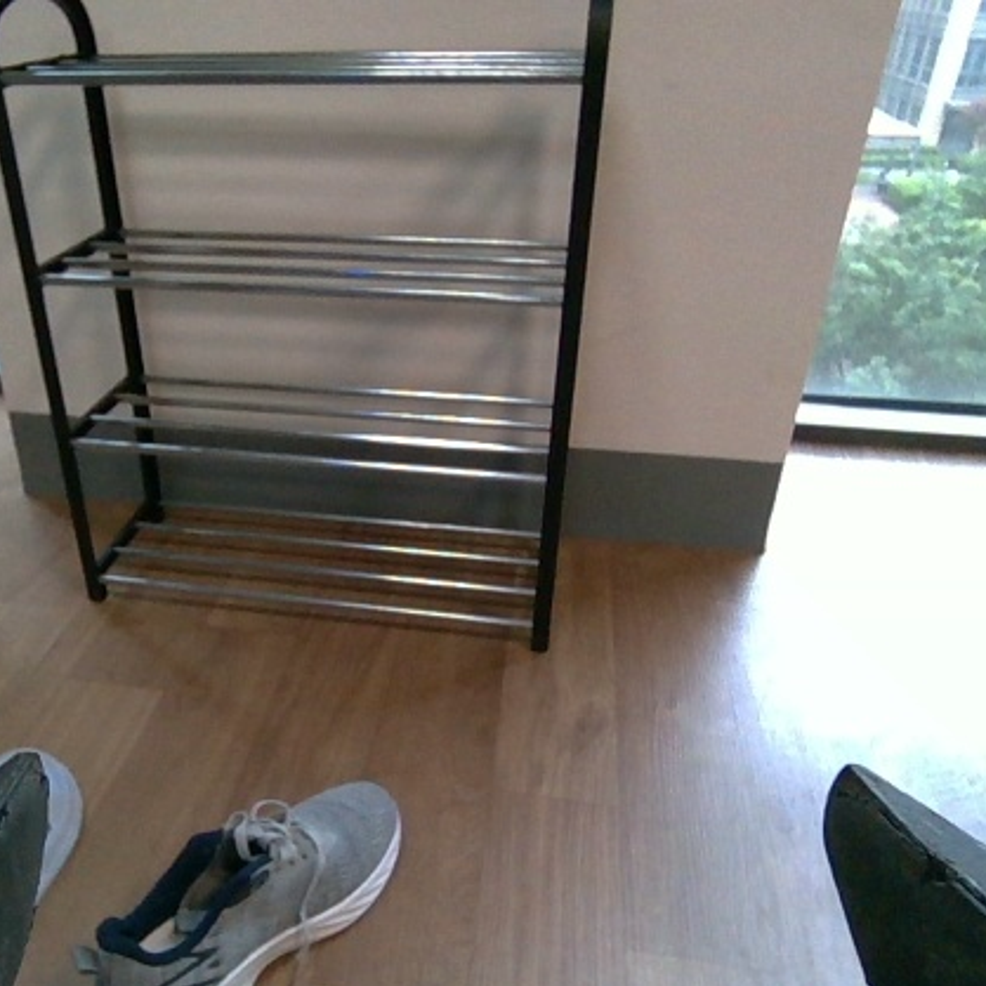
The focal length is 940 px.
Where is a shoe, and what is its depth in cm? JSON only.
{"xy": [284, 878], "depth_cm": 63.9}
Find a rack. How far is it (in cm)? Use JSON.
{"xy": [343, 560], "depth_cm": 111.4}
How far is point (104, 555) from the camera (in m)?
1.078
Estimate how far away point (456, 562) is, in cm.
109.3
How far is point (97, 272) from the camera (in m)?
0.946
